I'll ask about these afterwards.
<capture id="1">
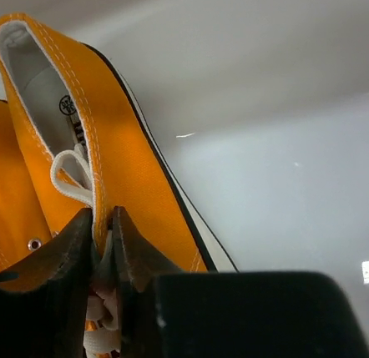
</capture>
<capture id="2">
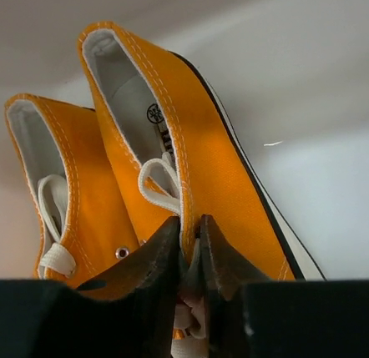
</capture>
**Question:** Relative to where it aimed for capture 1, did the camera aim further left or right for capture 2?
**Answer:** left

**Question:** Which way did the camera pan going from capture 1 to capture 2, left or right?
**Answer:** left

